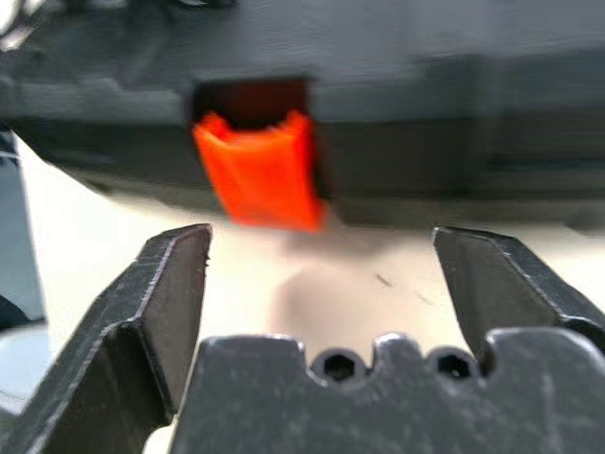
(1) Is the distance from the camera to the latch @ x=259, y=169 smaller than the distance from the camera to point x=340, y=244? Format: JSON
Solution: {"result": true}
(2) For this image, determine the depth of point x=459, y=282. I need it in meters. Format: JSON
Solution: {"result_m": 0.092}
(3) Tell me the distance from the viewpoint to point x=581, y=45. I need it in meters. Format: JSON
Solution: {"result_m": 0.076}
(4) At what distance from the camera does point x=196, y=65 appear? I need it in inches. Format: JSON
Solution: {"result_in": 4.2}
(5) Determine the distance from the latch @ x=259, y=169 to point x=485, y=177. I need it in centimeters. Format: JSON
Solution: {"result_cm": 5.7}
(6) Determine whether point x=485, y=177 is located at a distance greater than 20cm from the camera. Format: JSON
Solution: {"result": false}
